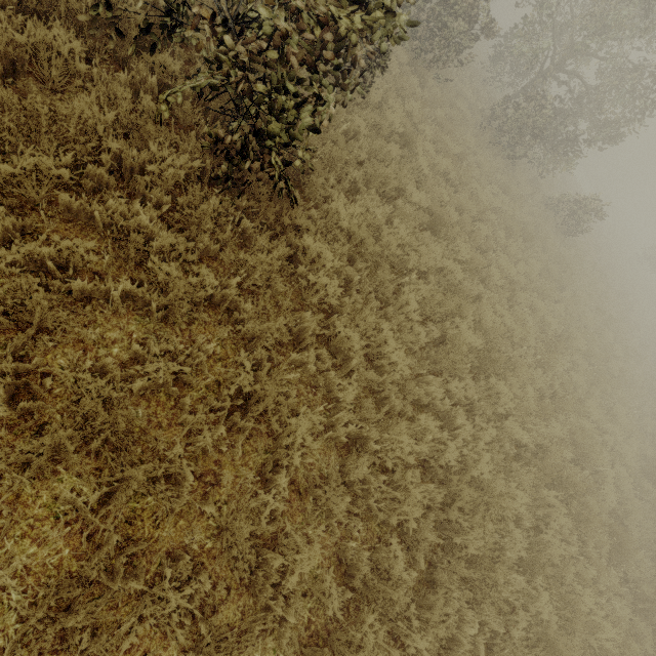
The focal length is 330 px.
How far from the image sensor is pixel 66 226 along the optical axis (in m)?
3.31

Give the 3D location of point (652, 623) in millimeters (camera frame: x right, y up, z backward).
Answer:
(7117, -6487, -7195)

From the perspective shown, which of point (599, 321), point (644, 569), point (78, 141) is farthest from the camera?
point (599, 321)

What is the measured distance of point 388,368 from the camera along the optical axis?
494 centimetres

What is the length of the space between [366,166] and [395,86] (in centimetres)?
386

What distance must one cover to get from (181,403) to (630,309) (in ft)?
96.0

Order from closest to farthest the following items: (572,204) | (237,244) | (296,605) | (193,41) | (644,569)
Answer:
(296,605)
(237,244)
(193,41)
(644,569)
(572,204)

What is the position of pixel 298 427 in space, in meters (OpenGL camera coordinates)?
(-0.31, -1.05, -3.45)

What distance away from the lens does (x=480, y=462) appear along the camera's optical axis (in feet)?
17.1

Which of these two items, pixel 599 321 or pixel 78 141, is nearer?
pixel 78 141

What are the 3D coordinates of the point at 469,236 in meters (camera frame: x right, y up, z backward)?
(3.96, 2.56, -9.16)

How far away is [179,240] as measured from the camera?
3457mm

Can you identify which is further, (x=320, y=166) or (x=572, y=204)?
(x=572, y=204)

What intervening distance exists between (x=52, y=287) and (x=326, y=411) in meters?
3.19

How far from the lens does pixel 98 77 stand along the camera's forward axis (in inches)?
157

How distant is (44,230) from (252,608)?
13.5 feet

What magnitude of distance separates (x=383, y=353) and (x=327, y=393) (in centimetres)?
136

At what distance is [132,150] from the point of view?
3771 mm

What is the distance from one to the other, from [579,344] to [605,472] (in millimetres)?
4219

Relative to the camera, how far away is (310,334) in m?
4.51

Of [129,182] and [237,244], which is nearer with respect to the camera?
[129,182]

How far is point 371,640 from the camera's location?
115 inches

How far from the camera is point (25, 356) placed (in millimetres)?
2740
